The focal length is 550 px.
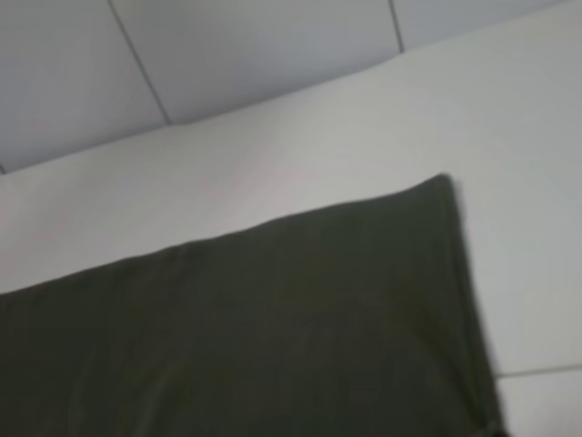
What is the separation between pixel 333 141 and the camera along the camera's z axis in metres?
0.67

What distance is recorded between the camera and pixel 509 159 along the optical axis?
497mm

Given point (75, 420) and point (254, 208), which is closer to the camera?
point (75, 420)

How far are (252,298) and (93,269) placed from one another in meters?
0.23

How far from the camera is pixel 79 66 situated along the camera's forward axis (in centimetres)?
90.6

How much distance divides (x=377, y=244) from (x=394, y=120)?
0.803 ft

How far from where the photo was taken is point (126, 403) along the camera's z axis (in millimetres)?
399

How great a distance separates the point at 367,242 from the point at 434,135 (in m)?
0.19

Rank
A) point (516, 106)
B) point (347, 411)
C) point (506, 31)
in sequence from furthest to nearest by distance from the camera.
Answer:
point (506, 31)
point (516, 106)
point (347, 411)

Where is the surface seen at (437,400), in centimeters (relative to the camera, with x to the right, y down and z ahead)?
(8.0, 10.1, 31.3)

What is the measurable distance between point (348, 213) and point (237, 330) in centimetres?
15.8

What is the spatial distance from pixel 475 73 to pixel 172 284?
1.471 ft

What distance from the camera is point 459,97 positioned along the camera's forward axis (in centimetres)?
64.2

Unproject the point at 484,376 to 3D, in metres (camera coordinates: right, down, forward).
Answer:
(0.108, 0.089, 0.319)

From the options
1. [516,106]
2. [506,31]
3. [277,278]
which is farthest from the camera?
[506,31]

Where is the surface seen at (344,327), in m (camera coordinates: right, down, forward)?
(0.034, 0.074, 0.387)

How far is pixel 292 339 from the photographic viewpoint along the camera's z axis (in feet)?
1.30

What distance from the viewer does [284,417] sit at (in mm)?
339

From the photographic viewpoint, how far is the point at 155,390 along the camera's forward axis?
40.0 centimetres

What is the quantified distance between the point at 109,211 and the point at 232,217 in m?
0.22

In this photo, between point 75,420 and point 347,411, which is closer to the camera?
point 347,411

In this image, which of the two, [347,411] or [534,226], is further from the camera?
[534,226]

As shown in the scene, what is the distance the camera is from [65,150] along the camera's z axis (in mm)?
1023
